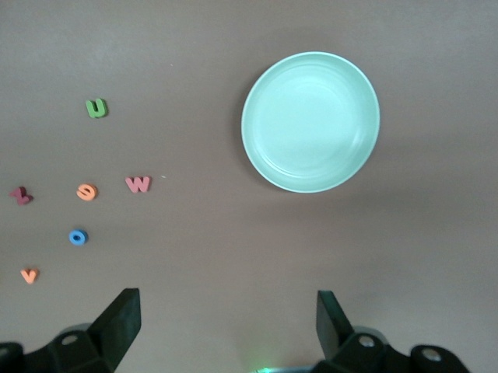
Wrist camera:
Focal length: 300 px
(1) i need the depth for the green plate at (310,121)
Solution: Close to 44.8 centimeters.
(2) For a straight-on approach to the green plate at (310,121), what lateral and vertical repositioning does the gripper need first?
Solution: Shift it 10.3 centimeters right and 12.4 centimeters up.
